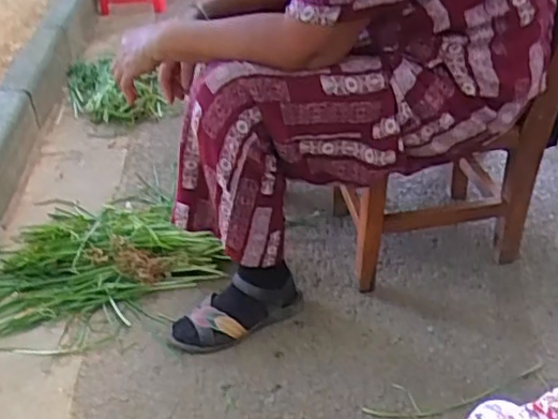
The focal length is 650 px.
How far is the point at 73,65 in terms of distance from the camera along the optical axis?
7.287 feet

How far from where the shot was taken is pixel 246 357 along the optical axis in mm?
1064

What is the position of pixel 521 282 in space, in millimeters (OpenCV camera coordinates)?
(446, 134, 1214)

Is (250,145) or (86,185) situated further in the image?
(86,185)

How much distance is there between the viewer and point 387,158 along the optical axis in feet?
3.034

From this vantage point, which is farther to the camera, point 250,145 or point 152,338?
point 152,338

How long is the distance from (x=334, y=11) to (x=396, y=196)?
688 mm

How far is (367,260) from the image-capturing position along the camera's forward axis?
1.159m

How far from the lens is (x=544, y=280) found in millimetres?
1211

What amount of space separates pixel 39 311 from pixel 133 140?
2.239 ft

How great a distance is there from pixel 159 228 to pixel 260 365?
1.200 feet

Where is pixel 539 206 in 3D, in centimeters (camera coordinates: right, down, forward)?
(54.6, -0.7, 138.4)

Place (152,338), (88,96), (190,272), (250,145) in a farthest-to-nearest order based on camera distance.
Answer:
(88,96), (190,272), (152,338), (250,145)

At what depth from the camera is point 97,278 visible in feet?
4.005

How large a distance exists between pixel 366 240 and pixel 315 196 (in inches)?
12.47

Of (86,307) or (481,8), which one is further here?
(86,307)

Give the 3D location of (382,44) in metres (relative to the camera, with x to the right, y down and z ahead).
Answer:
(0.148, -0.235, 0.929)

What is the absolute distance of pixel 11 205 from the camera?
1.486 m

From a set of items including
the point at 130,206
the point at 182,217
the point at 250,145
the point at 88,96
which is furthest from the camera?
the point at 88,96

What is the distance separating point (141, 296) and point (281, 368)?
0.327m

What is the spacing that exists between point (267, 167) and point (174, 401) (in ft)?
1.292

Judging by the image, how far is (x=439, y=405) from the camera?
0.961m

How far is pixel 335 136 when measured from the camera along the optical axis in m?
0.931
